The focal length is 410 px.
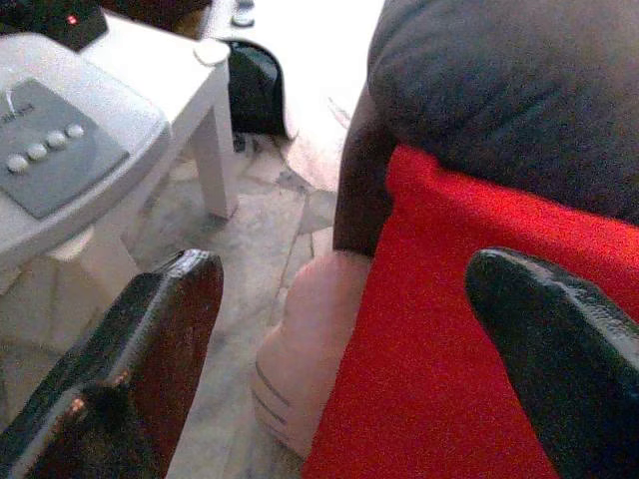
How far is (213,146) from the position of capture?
0.62 m

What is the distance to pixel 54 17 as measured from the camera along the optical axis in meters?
0.48

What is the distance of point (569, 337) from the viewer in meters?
0.07

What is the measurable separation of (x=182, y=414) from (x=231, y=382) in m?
0.63

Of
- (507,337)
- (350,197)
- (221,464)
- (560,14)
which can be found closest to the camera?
(507,337)

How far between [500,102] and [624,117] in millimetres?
71

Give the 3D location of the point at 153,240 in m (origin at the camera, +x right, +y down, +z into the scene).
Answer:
(-0.330, 0.011, 0.787)

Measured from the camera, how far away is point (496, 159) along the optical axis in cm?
23.9

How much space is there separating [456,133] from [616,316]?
0.19 metres

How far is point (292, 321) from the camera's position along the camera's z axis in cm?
44.6

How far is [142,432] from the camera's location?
0.204ft

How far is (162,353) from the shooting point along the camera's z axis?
6.7 centimetres

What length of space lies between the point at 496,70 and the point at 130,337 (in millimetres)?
226

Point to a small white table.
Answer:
(151, 90)

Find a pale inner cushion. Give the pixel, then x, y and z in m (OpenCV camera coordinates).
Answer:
(311, 340), at (-0.011, 0.113, 0.431)

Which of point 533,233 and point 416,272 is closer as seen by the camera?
point 533,233

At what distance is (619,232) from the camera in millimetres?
237

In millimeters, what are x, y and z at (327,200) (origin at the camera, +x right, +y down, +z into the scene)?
(14, -76, 861)

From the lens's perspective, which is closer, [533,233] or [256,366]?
[533,233]
